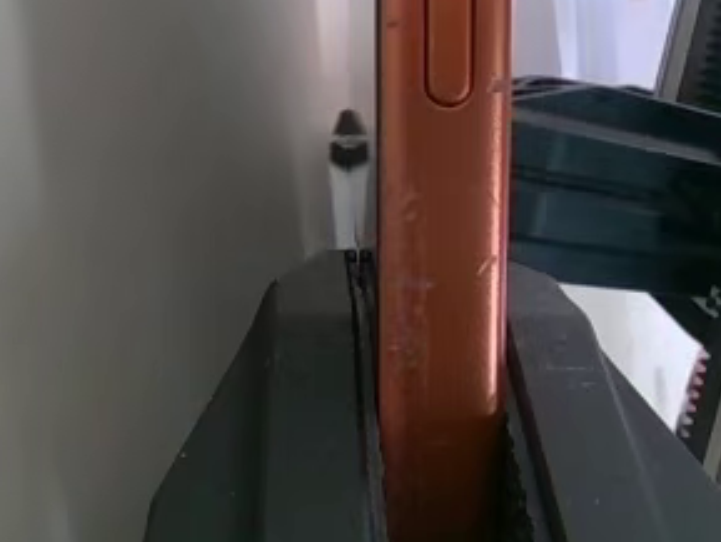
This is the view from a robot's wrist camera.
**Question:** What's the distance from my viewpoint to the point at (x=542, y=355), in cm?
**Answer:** 7.4 cm.

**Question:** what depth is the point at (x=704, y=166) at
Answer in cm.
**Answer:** 15.2 cm.

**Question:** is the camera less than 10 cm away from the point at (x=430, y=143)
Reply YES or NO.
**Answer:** YES.

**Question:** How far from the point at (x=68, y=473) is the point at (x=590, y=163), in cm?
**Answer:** 8.6 cm.

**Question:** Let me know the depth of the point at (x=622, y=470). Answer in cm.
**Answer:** 6.6 cm.

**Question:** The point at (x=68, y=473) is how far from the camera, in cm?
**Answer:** 9.6 cm.

